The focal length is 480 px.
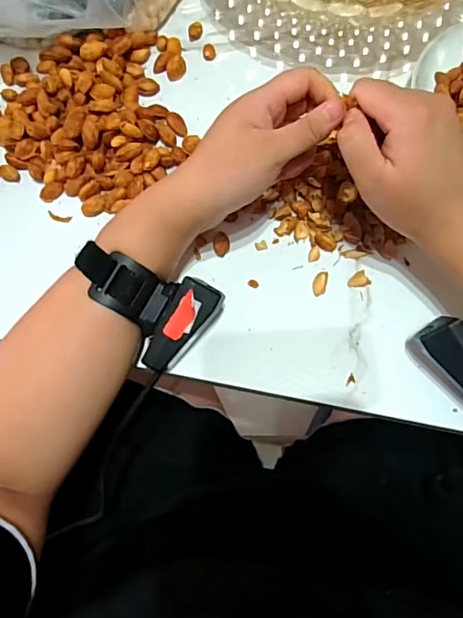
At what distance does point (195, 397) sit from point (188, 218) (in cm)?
29.3

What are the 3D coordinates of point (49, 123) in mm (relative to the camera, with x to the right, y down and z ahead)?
(-160, -164, 411)

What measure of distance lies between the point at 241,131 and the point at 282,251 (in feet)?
0.390

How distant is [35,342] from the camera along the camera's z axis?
1.047ft

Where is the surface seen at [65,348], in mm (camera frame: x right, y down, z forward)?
(-107, 25, 317)

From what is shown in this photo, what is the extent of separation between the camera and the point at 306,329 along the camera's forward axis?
382 millimetres

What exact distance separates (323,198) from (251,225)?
0.065m

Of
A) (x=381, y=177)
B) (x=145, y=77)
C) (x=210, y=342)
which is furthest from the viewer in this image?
(x=145, y=77)

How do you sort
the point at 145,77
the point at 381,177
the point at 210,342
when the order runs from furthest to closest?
1. the point at 145,77
2. the point at 210,342
3. the point at 381,177

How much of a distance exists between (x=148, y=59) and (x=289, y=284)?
271 millimetres

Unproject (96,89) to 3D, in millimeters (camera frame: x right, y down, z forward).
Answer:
(-124, -201, 424)

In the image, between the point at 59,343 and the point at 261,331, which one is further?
the point at 261,331

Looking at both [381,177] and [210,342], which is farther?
[210,342]

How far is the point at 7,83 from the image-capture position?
452 mm

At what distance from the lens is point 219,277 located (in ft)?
1.292

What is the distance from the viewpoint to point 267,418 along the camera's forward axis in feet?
3.356

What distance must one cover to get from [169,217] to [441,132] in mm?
183

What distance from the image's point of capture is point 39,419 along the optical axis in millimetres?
314

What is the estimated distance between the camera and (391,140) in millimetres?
296

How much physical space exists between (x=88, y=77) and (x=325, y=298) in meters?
0.290

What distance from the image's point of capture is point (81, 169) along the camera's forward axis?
409mm

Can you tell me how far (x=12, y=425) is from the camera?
12.28 inches

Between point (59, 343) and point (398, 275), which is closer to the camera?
point (59, 343)
